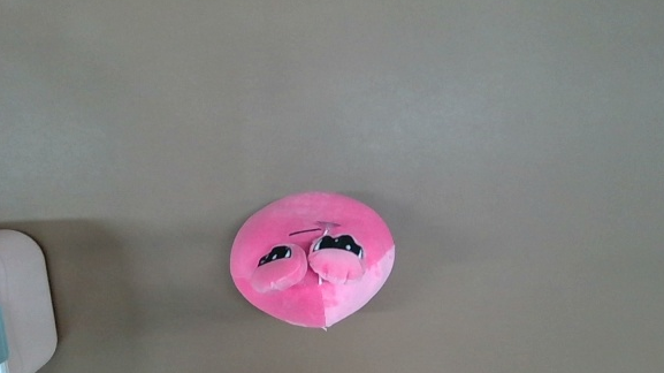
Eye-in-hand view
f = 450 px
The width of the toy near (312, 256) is 16.5 cm.
